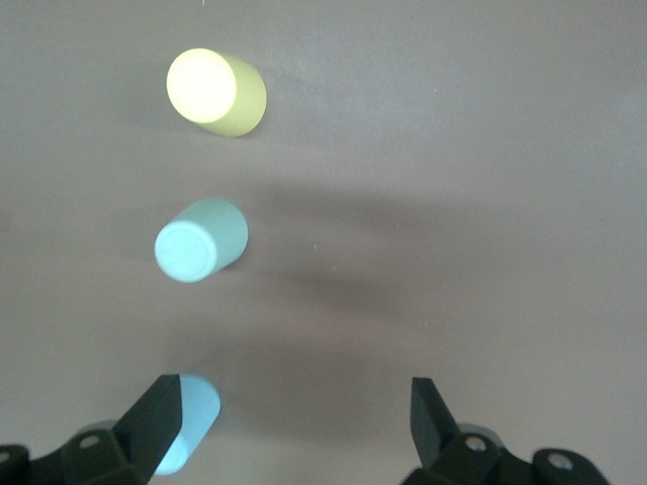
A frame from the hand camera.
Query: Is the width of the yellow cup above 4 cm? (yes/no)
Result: Yes
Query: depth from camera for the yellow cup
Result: Approx. 30.7 cm
